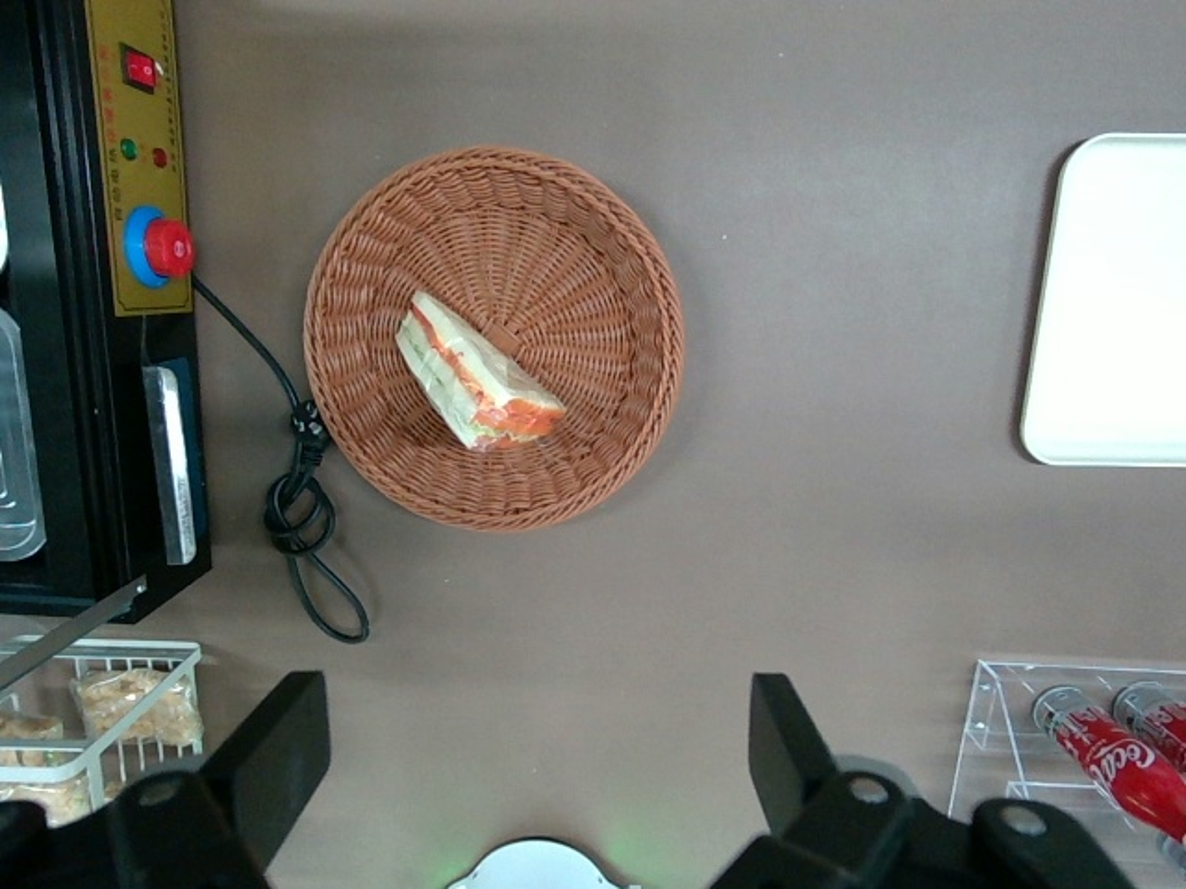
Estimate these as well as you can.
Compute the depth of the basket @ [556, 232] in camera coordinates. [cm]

57.0cm

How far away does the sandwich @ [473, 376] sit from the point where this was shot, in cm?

50.7cm

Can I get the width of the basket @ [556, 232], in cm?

29.1cm

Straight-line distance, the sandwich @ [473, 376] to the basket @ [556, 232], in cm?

14.8cm

